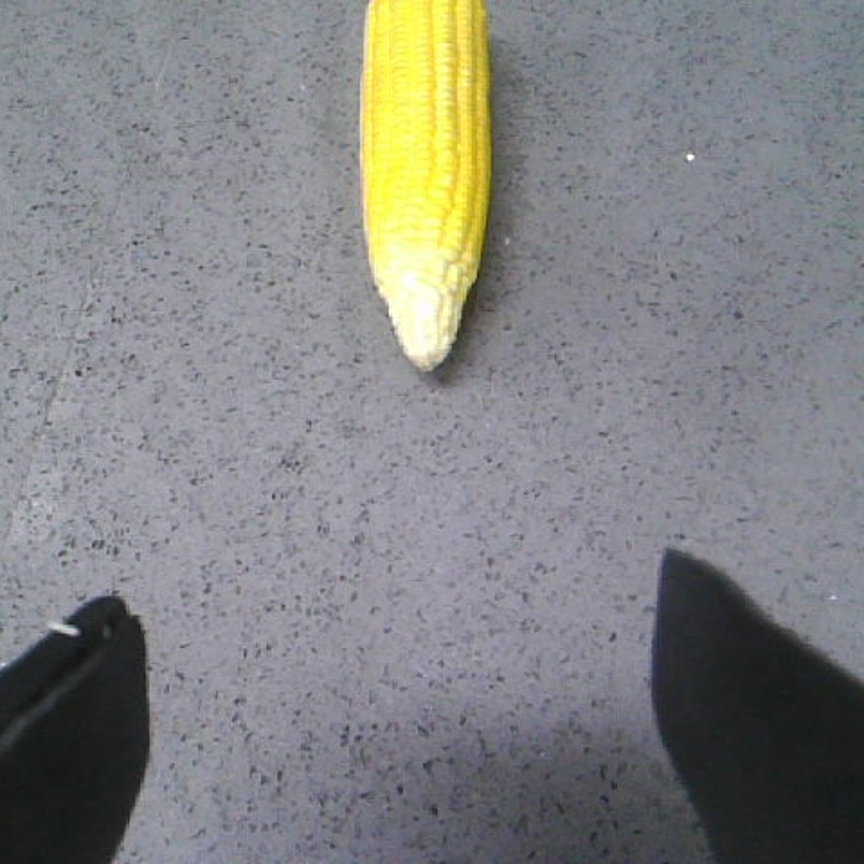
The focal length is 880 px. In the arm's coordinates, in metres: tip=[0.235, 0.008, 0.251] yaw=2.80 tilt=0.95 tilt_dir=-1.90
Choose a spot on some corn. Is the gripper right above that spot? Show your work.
Corn: at (427, 45)
Spot straight below the gripper: (424, 832)
Error right in the picture ~ 0.011 m
Error up in the picture ~ 0.256 m
Picture right, in the arm's axes = (cos(yaw), sin(yaw)) = (cos(2.80), sin(2.80)) = (-0.942, 0.335)
Picture up, in the arm's axes = (-sin(yaw), cos(yaw)) = (-0.335, -0.942)
Move = error right * picture right + error up * picture up = 0.011 * (-0.942, 0.335) + 0.256 * (-0.335, -0.942) = (-0.096, -0.237) m
New position = tip + move = (0.235, 0.008) + (-0.096, -0.237) = (0.139, -0.229) m
Distance to move = sqrt((-0.096)**2 + (-0.237)**2) = 0.256 m
Lined up (within 0.02 m)? 0.256 >= 0.02, so no
